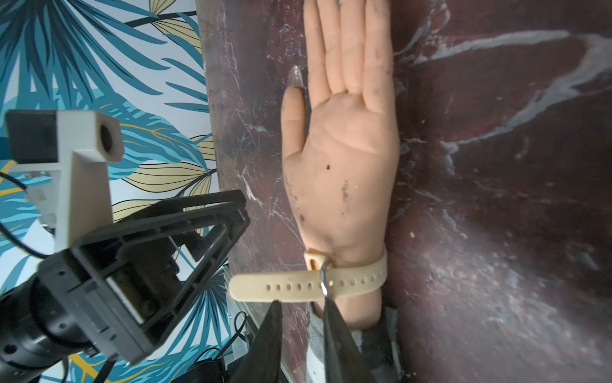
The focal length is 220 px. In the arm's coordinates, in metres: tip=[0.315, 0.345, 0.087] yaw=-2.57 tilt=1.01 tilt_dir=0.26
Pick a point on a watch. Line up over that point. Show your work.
Watch: pixel (350, 281)
Spot straight below the gripper: (363, 280)
Offset right in the picture ≈ -0.004 m
Offset up in the picture ≈ 0.000 m
Picture right, in the arm's axes = (cos(yaw), sin(yaw)) = (cos(-2.57), sin(-2.57)) = (-0.841, -0.541)
Picture up, in the arm's axes = (-sin(yaw), cos(yaw)) = (0.541, -0.841)
Move = offset right × picture right + offset up × picture up = -0.004 × (-0.841, -0.541) + 0.000 × (0.541, -0.841) = (0.003, 0.002) m
Target = tip + move = (0.315, 0.345) + (0.003, 0.002) = (0.318, 0.347) m
Length of the move = √(0.003² + 0.002²) = 0.004 m
Lined up already (within 0.02 m)? 0.004 < 0.02, so yes
